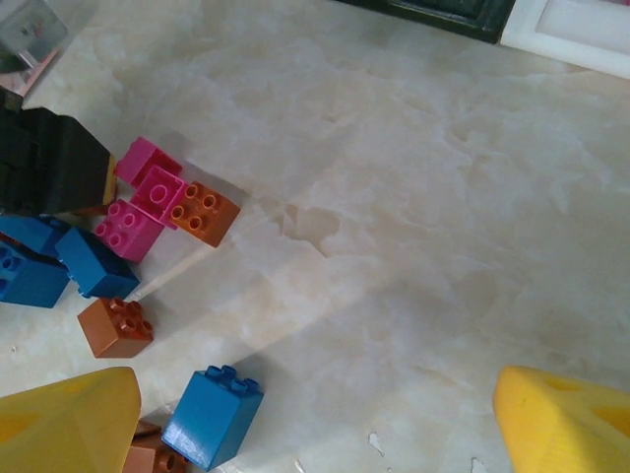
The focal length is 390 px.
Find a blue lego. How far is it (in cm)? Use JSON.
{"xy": [213, 416], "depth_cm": 19.7}
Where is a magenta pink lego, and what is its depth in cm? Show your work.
Location: (128, 231)
Edges: (106, 217), (150, 246)
Span in the image = sqrt((150 - 106)^2 + (246 - 217)^2) = 53 px
Actual span ≈ 3.5 cm
Distance = focal length * actual span / span in the image = 390 * 3.5 / 53 = 25.8 cm
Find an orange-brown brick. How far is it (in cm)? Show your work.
Location: (204, 212)
Edges: (182, 199), (228, 228)
Span in the image = sqrt((228 - 182)^2 + (228 - 199)^2) = 54 px
Actual span ≈ 3.5 cm
Distance = focal length * actual span / span in the image = 390 * 3.5 / 54 = 25.3 cm
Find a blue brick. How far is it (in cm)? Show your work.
Location: (33, 280)
Edges: (28, 305), (35, 253)
Span in the image = sqrt((35 - 28)^2 + (305 - 253)^2) = 52 px
Actual span ≈ 3.7 cm
Distance = focal length * actual span / span in the image = 390 * 3.7 / 52 = 27.8 cm
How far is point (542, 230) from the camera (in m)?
0.21
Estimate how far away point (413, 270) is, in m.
0.22
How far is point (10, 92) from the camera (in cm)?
19.7
